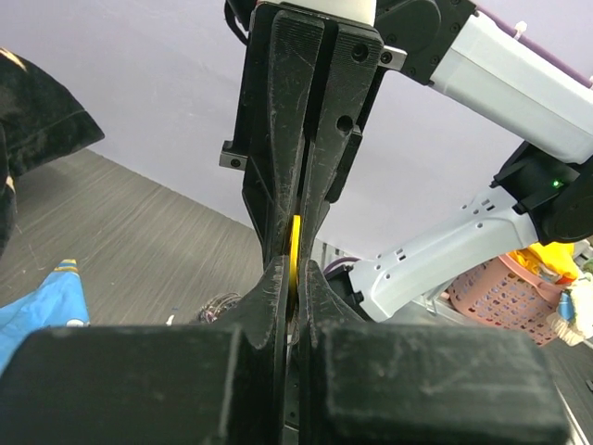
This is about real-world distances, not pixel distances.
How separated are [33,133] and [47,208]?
138mm

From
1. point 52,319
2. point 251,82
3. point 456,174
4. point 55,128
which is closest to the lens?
point 251,82

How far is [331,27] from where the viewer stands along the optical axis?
6.51 inches

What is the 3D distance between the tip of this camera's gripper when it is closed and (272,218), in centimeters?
2.8

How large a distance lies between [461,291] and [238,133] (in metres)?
0.729

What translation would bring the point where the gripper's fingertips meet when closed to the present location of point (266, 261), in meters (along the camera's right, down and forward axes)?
(-0.012, 0.001, 0.022)

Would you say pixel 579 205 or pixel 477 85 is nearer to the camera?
pixel 477 85

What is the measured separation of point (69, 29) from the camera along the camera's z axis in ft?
2.048

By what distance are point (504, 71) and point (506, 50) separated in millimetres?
15

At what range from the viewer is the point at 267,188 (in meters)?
0.184

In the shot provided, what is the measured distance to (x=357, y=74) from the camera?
16.7 cm

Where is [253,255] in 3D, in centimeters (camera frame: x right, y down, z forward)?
(-7.6, 5.5, 64.3)

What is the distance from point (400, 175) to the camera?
683 mm

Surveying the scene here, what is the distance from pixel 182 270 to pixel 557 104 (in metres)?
0.486

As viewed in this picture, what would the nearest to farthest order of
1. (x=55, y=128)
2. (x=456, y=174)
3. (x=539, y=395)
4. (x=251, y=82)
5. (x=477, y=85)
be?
(x=539, y=395) < (x=251, y=82) < (x=477, y=85) < (x=55, y=128) < (x=456, y=174)

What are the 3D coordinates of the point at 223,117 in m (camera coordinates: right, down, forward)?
(-0.134, -0.197, 0.669)

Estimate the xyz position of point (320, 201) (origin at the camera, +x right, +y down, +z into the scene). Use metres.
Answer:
(0.011, -0.010, 0.168)

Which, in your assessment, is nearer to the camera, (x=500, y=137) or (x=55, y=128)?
(x=55, y=128)

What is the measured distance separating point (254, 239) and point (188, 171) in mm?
198

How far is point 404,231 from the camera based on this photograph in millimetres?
741

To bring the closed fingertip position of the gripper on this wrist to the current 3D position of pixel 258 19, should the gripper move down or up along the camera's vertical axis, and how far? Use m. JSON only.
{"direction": "up", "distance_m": 0.109}

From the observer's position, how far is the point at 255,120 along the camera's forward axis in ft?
0.620

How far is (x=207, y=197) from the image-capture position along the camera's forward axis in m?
0.711

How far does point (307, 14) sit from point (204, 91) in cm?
53.7

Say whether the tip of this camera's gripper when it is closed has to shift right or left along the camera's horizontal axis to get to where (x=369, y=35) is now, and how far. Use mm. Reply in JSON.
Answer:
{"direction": "right", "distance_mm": 35}

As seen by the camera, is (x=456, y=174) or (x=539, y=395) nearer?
(x=539, y=395)

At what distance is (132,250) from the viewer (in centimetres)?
52.9
